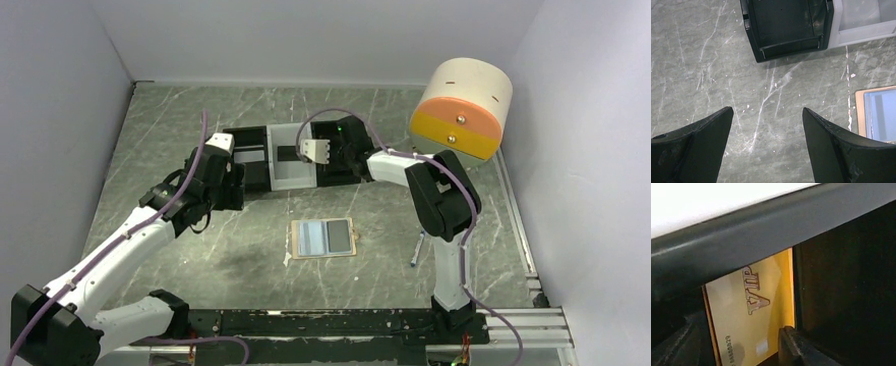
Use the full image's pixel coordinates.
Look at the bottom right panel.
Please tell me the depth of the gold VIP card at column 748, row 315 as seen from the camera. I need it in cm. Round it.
17 cm.

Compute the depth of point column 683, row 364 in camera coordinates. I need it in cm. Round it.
11 cm.

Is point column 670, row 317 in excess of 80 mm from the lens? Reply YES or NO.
YES.

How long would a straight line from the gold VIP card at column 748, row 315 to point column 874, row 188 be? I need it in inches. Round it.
4 in.

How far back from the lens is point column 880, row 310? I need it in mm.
155 mm.

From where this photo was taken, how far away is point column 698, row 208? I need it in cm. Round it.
5 cm.

